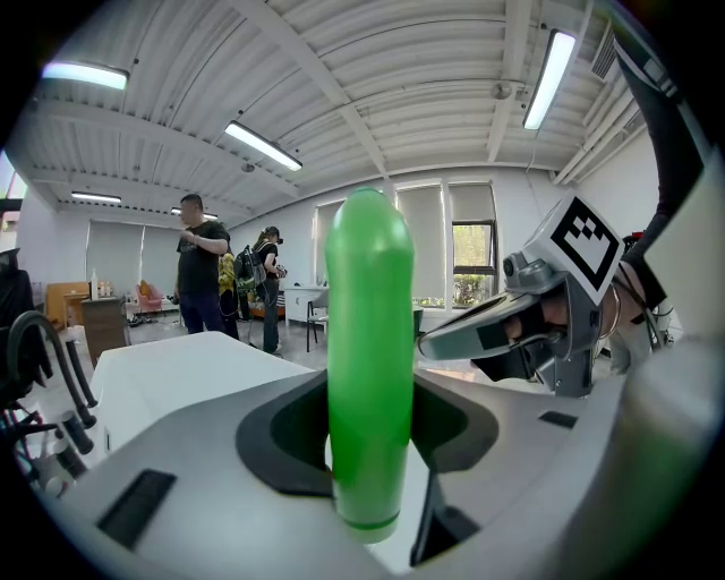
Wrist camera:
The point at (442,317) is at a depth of 2.61 m.
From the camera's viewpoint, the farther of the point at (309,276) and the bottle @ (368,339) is the point at (309,276).
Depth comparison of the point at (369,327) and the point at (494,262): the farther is the point at (494,262).
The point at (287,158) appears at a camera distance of 1.90 m.
